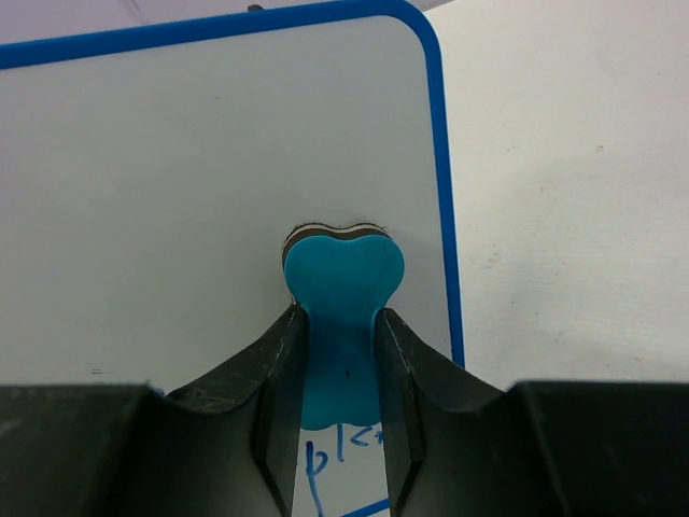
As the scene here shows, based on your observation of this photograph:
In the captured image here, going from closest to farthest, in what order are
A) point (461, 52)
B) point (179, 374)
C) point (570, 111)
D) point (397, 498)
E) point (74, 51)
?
point (397, 498)
point (74, 51)
point (179, 374)
point (570, 111)
point (461, 52)

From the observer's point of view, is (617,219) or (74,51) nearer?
(74,51)

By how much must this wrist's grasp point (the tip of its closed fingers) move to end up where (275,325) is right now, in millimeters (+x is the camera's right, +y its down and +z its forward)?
(-16, 1, -27)

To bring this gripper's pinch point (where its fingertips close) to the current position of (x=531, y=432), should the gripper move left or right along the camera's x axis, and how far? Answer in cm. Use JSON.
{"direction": "right", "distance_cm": 1.7}

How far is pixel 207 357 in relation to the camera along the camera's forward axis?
6.06 inches

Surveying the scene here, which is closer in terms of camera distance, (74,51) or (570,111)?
(74,51)

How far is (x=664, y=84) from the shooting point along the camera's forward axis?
0.248 meters

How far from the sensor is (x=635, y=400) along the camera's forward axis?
3.3 cm

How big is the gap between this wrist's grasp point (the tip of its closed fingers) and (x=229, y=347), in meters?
0.041

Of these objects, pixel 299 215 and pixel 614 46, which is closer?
pixel 299 215

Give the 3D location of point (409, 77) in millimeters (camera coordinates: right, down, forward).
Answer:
(22, -60, 140)

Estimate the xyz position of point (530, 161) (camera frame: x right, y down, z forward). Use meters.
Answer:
(0.123, -0.063, 0.275)

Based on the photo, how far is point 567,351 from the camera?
0.205 meters

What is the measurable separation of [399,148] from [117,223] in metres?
0.097

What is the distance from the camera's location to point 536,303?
0.742ft

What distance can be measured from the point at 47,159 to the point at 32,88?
20 millimetres

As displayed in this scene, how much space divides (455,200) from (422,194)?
0.153 meters

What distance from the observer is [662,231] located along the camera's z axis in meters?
0.208

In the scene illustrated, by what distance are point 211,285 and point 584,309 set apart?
17.9cm

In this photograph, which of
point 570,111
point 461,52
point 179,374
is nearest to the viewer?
point 179,374

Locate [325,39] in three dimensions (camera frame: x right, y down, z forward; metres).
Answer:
(-0.005, -0.068, 0.132)

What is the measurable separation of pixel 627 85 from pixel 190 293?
0.284 m

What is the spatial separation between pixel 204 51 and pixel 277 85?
0.023m

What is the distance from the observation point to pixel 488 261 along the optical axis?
0.840 ft

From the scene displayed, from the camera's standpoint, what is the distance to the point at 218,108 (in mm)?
129

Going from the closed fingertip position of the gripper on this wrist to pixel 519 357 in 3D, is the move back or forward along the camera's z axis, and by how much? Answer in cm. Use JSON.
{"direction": "forward", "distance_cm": 6.8}

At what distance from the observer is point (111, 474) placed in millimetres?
34
